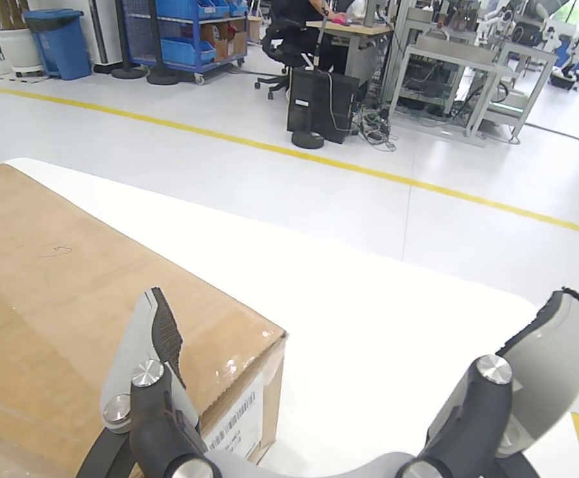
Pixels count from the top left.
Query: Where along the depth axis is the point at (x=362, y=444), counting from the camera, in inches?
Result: ~11.2 in
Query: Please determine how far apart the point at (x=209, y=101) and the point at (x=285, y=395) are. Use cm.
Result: ~300.1 cm
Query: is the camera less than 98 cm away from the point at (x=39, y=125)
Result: no
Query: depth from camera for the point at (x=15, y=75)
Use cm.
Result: ~312.5 cm
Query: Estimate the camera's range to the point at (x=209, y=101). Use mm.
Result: ~2900 mm
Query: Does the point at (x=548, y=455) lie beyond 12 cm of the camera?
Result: yes
